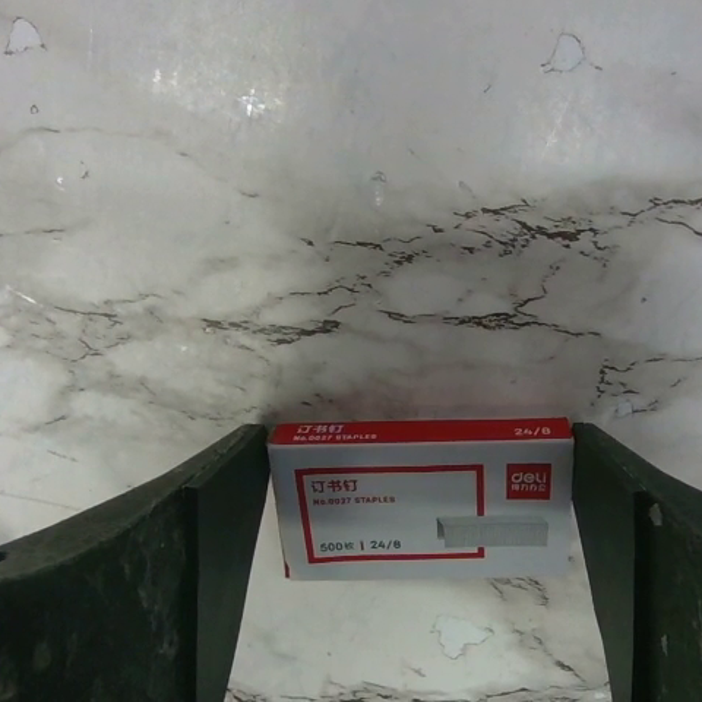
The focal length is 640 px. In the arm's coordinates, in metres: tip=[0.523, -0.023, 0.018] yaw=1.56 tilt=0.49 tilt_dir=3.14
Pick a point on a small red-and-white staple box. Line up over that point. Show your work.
Small red-and-white staple box: at (411, 497)
Spot straight below the gripper: (421, 435)
Gap right in the picture ≈ -0.002 m
Gap up in the picture ≈ -0.010 m
Picture right, in the arm's axes = (cos(yaw), sin(yaw)) = (cos(1.56), sin(1.56)) = (0.011, 1.000)
Picture up, in the arm's axes = (-sin(yaw), cos(yaw)) = (-1.000, 0.011)
Move = gap right × picture right + gap up × picture up = -0.002 × (0.011, 1.000) + (-0.010) × (-1.000, 0.011) = (0.010, -0.002) m
New position = tip + move = (0.523, -0.023) + (0.010, -0.002) = (0.533, -0.025) m
Distance to move = √(0.010² + (-0.002)²) = 0.010 m
Lined up before moving (within 0.02 m)? 0.010 < 0.02, so yes
